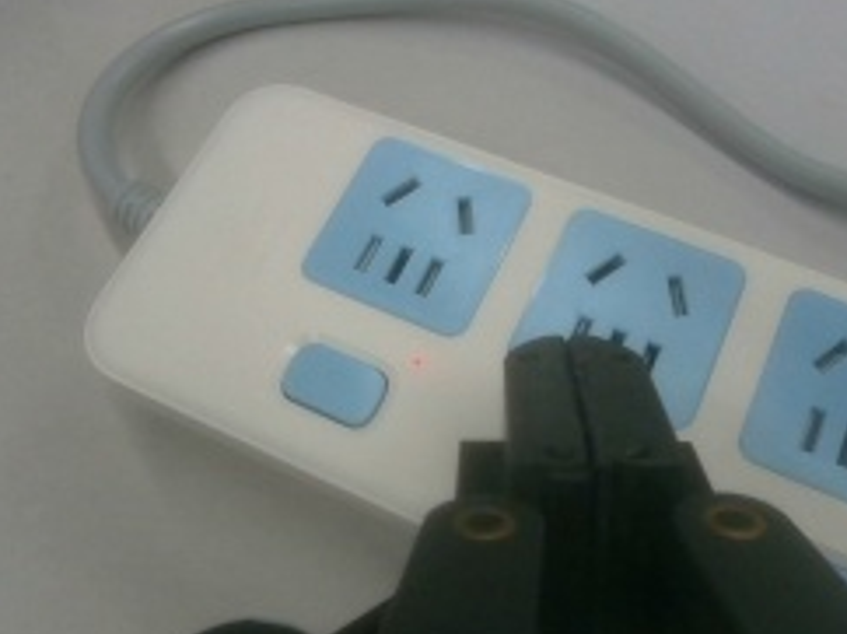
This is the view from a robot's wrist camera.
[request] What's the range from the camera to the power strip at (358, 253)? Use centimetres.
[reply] The power strip at (358, 253) sits about 14.2 cm away.
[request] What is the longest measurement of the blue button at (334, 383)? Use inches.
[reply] 0.7 in.
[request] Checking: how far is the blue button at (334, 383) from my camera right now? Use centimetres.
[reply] Close to 13.3 cm.
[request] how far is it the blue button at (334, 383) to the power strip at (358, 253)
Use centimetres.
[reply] My estimate is 2.5 cm.
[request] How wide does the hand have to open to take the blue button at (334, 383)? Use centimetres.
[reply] That'd be about 1.1 cm.
